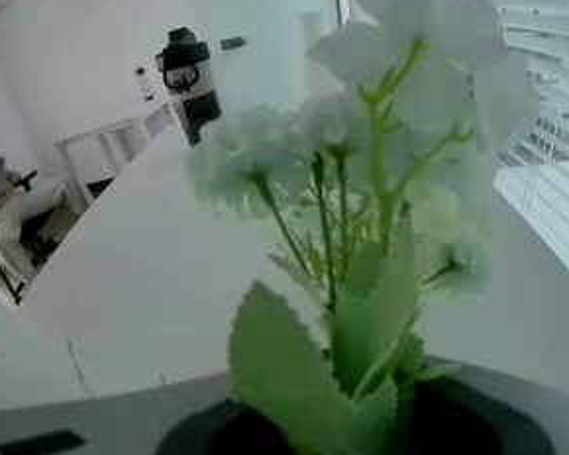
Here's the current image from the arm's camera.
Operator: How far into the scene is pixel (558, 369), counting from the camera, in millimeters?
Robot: 130 millimeters
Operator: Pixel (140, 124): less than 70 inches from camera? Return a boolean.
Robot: false
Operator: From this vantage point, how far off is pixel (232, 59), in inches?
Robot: 89.0 inches
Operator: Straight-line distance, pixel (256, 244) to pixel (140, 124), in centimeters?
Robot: 241.9 centimeters
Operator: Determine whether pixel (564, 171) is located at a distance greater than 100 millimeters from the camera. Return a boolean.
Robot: true
